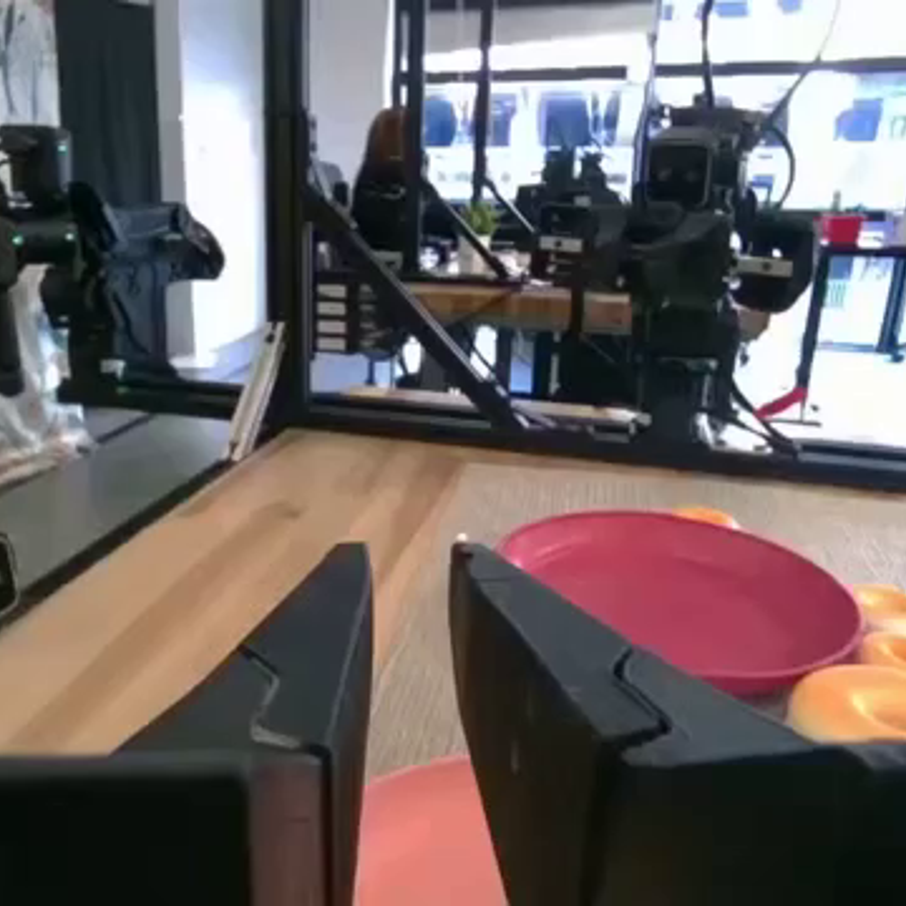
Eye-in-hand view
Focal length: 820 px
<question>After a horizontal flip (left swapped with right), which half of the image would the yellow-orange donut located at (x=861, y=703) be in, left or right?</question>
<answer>Left</answer>
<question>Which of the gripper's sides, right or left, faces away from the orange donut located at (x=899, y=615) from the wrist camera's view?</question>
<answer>Left</answer>
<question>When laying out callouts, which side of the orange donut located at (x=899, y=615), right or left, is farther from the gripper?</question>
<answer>Right</answer>
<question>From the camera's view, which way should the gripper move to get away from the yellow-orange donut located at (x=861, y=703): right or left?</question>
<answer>Left</answer>
